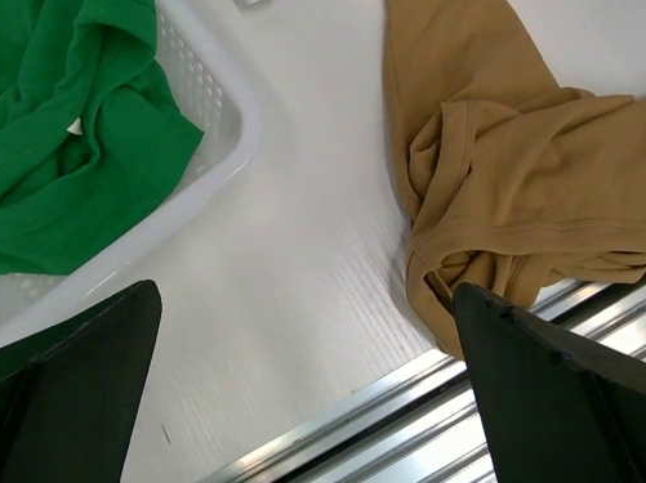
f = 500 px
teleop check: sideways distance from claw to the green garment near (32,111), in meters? left by 0.196 meters
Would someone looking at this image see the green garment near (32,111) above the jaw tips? yes
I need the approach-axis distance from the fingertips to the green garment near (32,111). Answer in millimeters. 201 millimeters
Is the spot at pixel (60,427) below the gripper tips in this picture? yes
